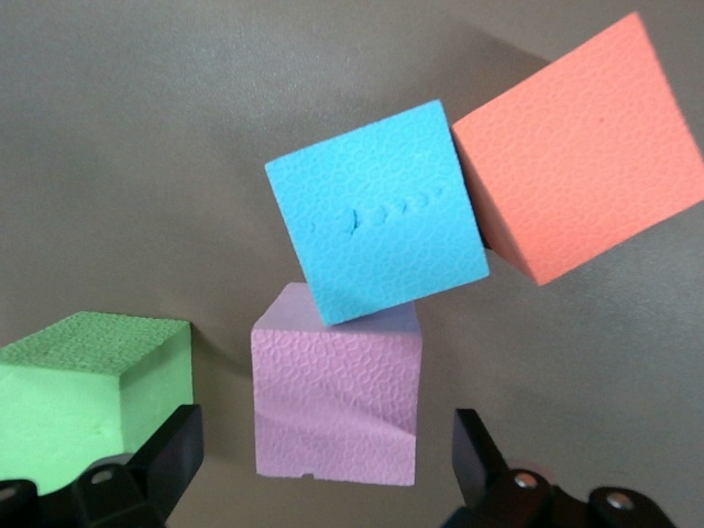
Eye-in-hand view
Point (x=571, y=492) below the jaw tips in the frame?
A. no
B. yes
B.
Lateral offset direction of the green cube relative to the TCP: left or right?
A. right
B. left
B.
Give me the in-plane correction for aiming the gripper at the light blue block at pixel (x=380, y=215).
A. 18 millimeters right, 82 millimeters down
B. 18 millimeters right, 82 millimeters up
B.
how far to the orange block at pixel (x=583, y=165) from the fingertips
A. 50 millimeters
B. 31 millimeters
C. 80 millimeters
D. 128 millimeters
D.
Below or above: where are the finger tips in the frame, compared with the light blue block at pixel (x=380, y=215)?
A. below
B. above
A.
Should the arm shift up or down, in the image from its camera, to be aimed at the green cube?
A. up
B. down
A.
